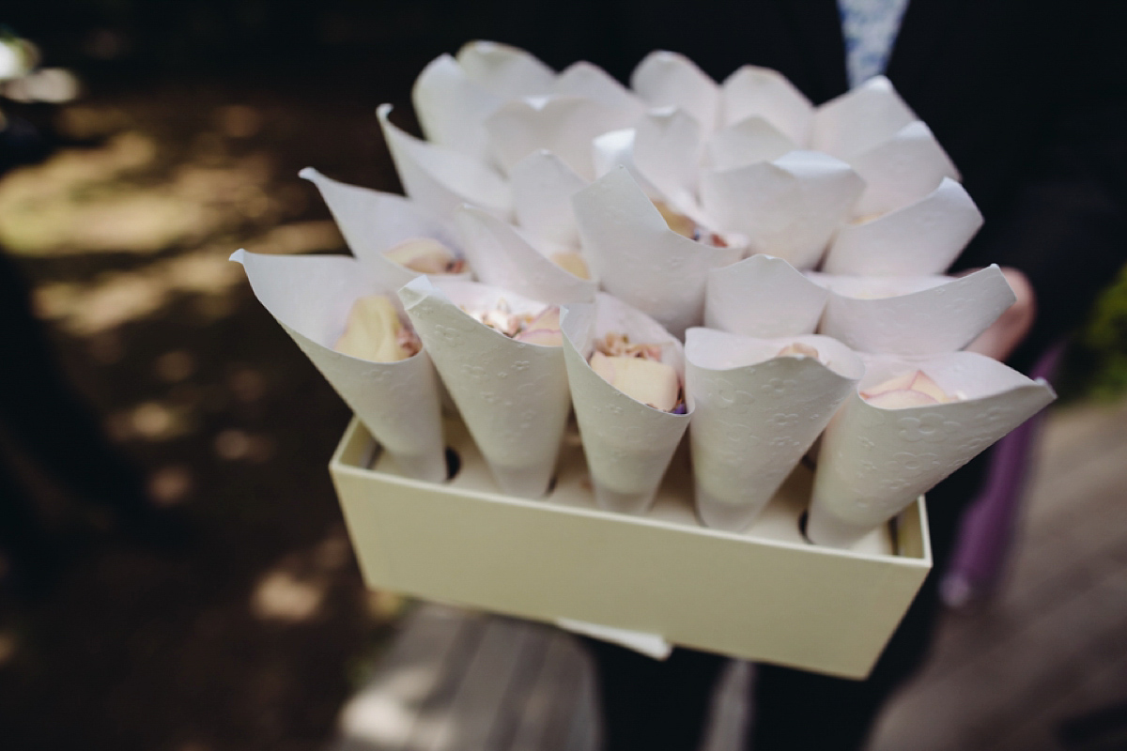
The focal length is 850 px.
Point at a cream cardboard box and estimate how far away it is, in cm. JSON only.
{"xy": [632, 559], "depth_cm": 48.6}
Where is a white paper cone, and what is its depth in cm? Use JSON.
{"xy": [912, 440], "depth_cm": 39.5}
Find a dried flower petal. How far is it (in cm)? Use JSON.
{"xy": [377, 332], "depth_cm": 45.7}
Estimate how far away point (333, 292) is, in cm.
46.4
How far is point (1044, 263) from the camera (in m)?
0.618
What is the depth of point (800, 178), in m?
0.448
